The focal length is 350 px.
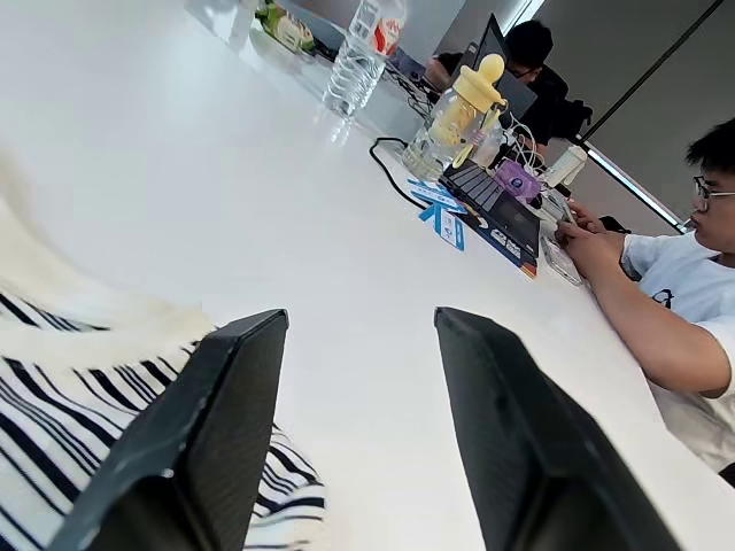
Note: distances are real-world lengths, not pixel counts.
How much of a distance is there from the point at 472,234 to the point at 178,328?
44.8 centimetres

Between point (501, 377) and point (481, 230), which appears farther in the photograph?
point (481, 230)

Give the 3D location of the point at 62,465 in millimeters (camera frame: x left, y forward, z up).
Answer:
(98, 111, -55)

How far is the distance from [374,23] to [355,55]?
0.160 feet

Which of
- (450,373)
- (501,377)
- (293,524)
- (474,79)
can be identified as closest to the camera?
(501,377)

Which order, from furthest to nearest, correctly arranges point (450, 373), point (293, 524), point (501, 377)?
point (293, 524) > point (450, 373) > point (501, 377)

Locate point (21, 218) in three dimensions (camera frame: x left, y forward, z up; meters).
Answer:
(0.168, 0.168, 0.038)

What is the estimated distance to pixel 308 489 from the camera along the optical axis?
14.8 centimetres

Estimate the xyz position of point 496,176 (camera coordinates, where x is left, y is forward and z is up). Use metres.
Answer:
(-0.327, 0.872, 0.299)

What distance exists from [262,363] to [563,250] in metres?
0.854

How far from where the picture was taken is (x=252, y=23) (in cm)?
60.6

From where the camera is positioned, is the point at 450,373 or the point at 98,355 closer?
the point at 450,373

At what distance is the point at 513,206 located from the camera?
810mm

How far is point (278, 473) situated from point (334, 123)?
48.9cm

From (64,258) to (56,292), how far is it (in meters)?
0.025

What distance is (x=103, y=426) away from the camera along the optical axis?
0.413ft

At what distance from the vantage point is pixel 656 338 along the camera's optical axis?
55.2cm

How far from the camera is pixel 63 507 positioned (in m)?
0.105

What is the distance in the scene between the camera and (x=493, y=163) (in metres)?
0.905

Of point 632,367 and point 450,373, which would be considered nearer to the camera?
point 450,373

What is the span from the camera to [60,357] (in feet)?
0.437

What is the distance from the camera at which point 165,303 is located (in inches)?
7.01

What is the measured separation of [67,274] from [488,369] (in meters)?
0.186
